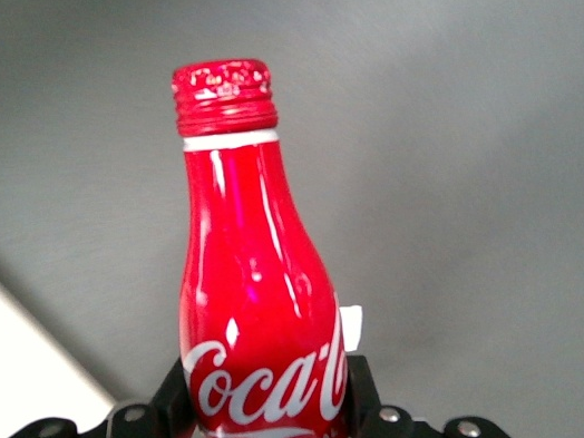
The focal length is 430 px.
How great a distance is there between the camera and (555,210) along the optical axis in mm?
266

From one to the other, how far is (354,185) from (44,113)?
19.0cm

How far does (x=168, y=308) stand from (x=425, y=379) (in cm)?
17.1

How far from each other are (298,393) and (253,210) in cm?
5.3

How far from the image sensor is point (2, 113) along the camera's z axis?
0.834 ft

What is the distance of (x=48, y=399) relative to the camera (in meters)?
0.27

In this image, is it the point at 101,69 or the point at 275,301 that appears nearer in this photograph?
the point at 275,301

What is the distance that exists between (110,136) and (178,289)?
10.1 cm

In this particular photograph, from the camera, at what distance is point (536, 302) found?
27.2 centimetres

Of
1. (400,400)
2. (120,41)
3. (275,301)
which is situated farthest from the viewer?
(400,400)

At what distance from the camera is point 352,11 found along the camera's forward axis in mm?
250

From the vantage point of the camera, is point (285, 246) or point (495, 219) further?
point (495, 219)

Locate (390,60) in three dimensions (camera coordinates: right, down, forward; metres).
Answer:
(0.058, -0.093, 0.254)

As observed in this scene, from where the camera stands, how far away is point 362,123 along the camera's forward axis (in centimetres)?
25.8

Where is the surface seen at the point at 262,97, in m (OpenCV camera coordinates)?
(-0.008, -0.033, 0.117)

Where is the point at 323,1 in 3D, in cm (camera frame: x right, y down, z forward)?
(1.8, -12.6, 25.0)

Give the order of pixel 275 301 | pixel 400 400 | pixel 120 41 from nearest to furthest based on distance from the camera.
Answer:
pixel 275 301 → pixel 120 41 → pixel 400 400

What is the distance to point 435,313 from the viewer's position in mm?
271

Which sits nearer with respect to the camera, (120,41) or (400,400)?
(120,41)

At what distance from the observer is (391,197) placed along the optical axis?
26.3 centimetres

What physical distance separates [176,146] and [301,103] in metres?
0.08

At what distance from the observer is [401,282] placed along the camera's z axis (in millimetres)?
268

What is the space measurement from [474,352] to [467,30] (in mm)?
200
